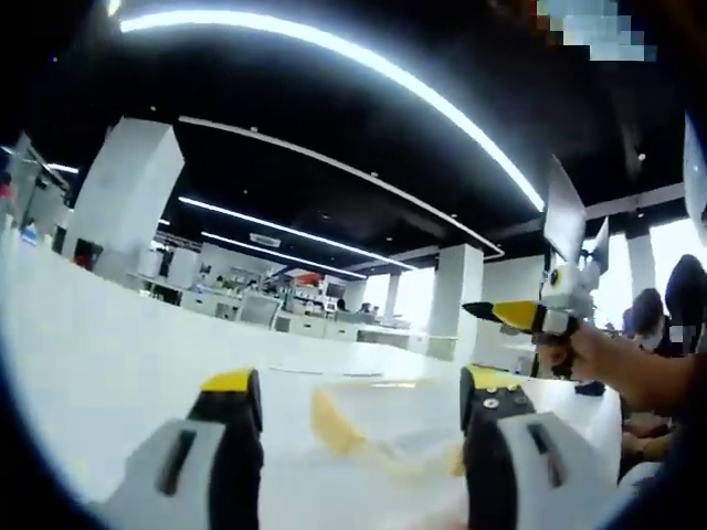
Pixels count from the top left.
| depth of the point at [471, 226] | 3.82 meters |
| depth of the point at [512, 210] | 3.06 meters |
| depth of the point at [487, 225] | 3.65 meters |
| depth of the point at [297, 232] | 4.94 meters |
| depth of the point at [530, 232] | 3.46 meters |
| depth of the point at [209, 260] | 5.12 meters |
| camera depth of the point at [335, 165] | 2.76 meters |
